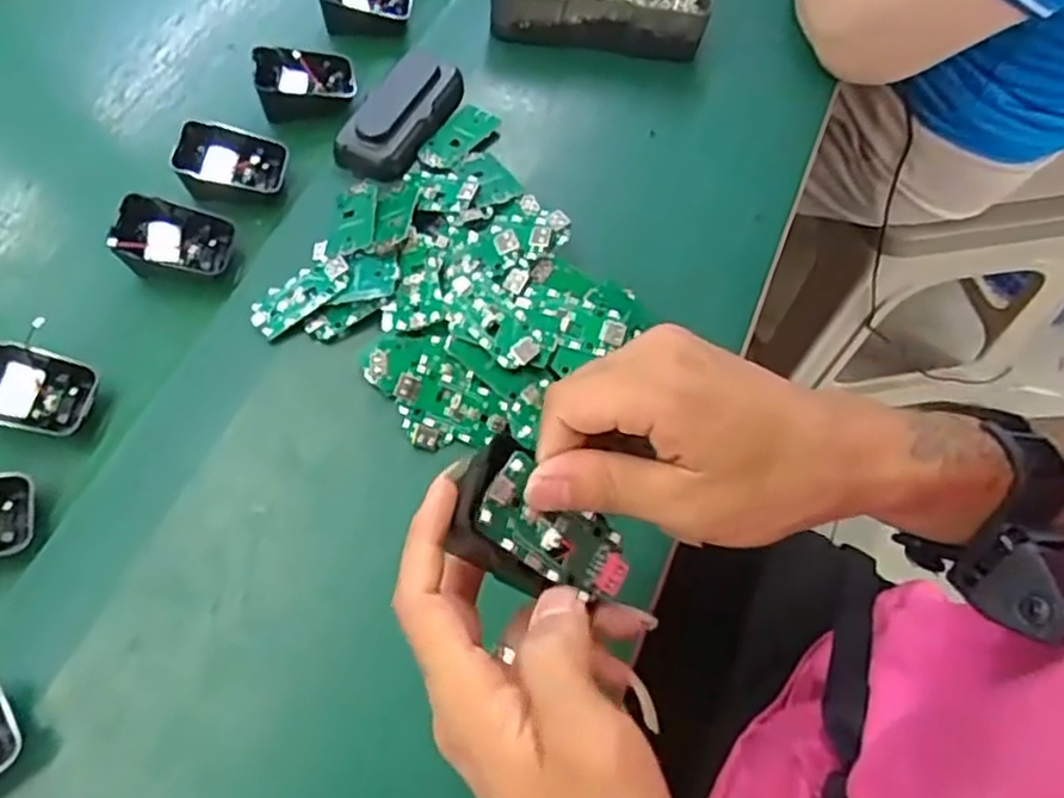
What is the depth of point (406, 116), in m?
0.521
